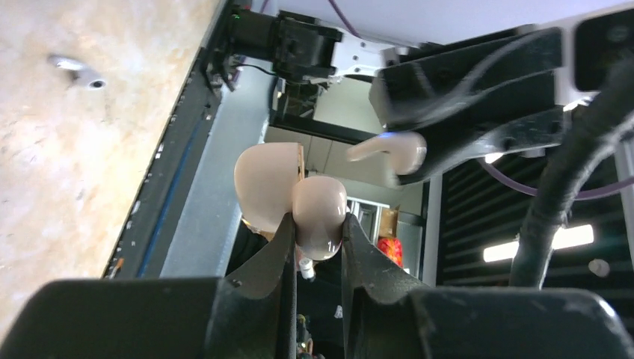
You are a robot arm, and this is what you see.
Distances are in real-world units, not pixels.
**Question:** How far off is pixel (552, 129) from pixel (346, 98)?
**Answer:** My estimate is 5.479 m.

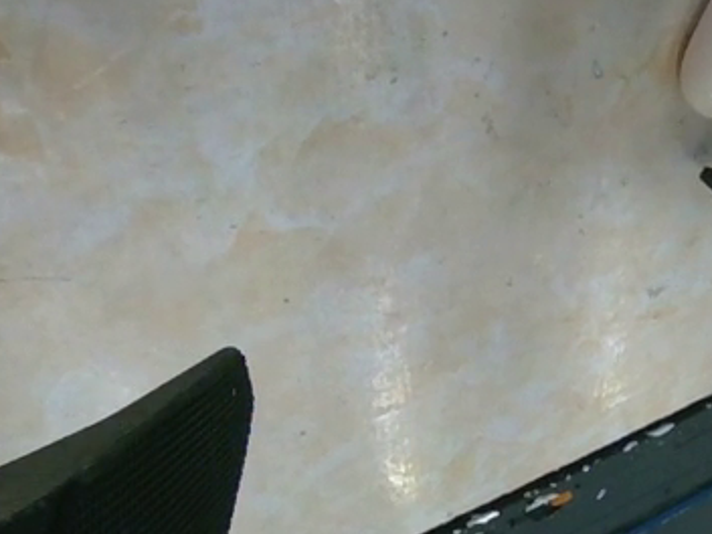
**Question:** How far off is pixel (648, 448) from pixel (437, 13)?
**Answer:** My estimate is 0.242 m.

